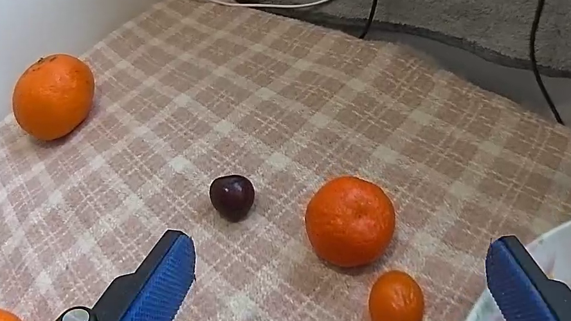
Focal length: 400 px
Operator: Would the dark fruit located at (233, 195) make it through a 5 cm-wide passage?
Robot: Yes.
